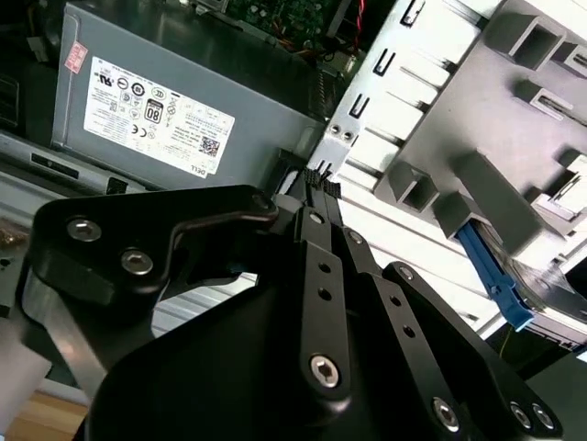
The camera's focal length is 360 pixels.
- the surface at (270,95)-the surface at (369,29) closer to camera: the surface at (369,29)
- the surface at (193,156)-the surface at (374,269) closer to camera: the surface at (374,269)
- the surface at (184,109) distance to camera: 19.5 cm
